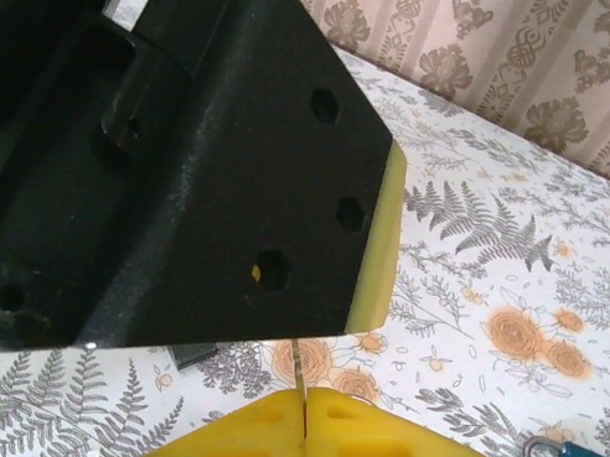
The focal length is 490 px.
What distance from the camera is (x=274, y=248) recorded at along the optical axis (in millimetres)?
66

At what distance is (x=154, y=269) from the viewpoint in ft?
0.179

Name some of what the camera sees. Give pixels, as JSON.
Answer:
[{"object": "key", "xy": [299, 373]}]

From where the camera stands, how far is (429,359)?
352mm

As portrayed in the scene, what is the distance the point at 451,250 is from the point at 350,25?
351 mm

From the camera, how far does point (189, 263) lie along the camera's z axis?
0.057 meters

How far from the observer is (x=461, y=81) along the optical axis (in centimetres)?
58.4

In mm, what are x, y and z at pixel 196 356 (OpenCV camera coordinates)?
(-71, 83, 314)

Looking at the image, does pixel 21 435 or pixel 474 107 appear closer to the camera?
pixel 21 435

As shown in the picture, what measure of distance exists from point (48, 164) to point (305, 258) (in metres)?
0.035

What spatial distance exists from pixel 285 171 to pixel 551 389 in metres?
0.361

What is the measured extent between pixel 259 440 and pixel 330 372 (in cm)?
27.0

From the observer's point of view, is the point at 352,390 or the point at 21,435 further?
the point at 352,390

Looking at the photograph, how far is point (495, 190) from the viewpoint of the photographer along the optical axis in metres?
0.494

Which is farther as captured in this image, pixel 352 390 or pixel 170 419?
pixel 352 390

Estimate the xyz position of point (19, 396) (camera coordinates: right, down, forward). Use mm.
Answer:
(-172, 102, 286)

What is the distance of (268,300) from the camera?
0.212 feet

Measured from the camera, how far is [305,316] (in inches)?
2.70
